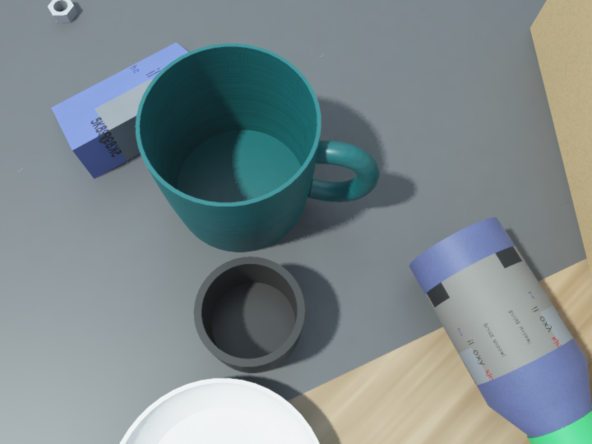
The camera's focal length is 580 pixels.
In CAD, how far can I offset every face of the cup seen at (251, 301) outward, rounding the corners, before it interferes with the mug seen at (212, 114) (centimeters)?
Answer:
1
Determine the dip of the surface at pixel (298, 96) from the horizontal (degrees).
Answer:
89
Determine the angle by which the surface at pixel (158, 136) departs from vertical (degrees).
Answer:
2
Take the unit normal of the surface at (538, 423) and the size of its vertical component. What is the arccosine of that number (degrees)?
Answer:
55
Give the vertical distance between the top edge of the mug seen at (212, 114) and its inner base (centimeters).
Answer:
7
